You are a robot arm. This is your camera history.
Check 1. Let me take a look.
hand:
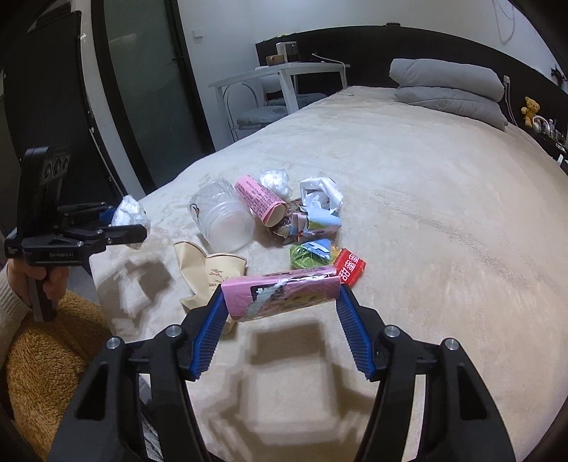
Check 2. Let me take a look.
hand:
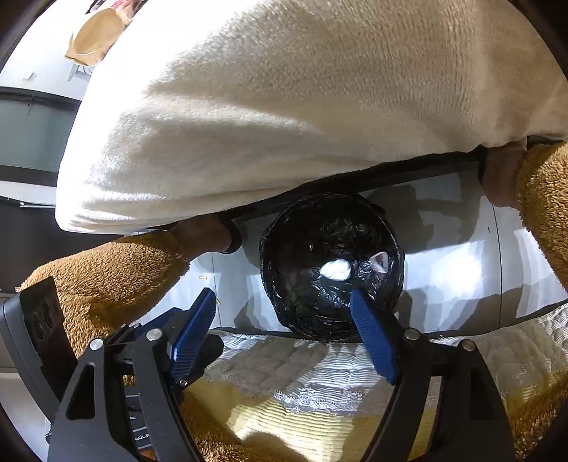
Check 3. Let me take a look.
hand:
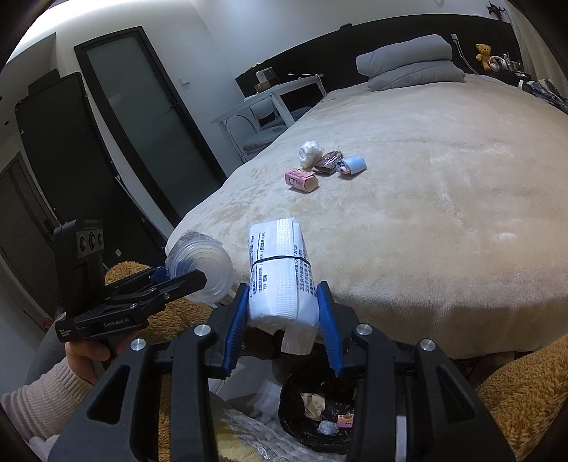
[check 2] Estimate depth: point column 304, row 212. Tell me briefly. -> Point column 304, row 212 sits about 0.404 m away.
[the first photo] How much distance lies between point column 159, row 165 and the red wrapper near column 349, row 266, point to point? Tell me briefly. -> Estimated: 1.584 m.
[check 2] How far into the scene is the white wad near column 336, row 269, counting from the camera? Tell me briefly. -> Estimated at 0.446 m.
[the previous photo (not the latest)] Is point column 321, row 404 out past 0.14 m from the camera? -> Yes
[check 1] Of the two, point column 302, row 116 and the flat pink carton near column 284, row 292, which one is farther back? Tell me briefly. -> Looks like point column 302, row 116.
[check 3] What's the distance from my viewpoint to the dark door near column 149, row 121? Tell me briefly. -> Estimated at 1.291 m.
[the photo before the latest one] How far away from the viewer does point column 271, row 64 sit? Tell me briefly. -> The depth is 0.063 m.
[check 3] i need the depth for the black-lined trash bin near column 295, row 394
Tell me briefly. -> Maybe 0.450 m.
